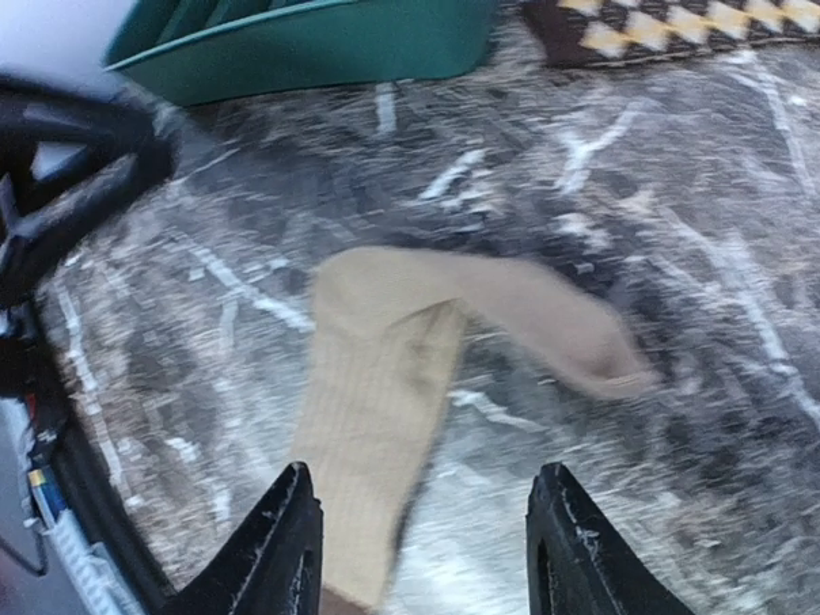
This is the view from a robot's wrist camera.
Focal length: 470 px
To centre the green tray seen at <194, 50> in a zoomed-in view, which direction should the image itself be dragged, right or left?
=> right
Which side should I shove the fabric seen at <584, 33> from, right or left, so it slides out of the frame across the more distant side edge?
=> right
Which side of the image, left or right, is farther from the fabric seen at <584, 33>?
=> left
